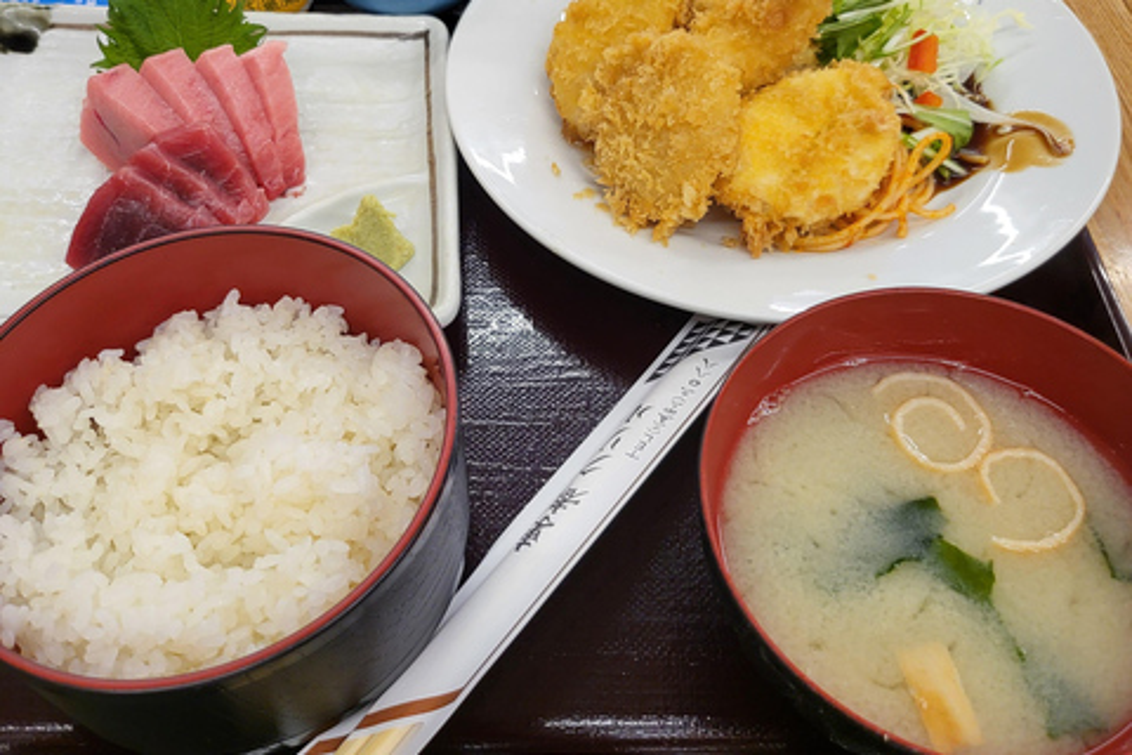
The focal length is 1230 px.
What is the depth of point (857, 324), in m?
0.32
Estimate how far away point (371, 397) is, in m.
0.31
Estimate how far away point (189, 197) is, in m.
0.40
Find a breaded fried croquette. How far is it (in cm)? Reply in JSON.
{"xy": [663, 128], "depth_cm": 38.7}
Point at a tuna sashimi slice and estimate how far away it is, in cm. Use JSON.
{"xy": [244, 114], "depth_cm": 41.0}
